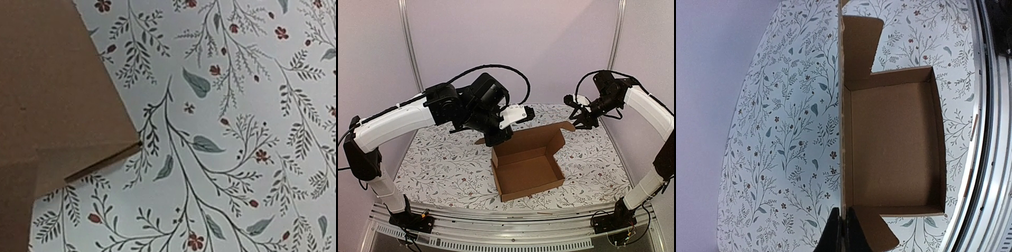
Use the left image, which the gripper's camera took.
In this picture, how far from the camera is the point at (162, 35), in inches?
Maybe 14.6 in.

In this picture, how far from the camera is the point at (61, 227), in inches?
Maybe 12.2 in.

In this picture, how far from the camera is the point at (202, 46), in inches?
Maybe 15.0 in.

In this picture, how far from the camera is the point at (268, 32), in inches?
Maybe 16.0 in.

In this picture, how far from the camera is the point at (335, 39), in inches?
Maybe 17.1 in.

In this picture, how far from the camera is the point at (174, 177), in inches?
Maybe 13.6 in.

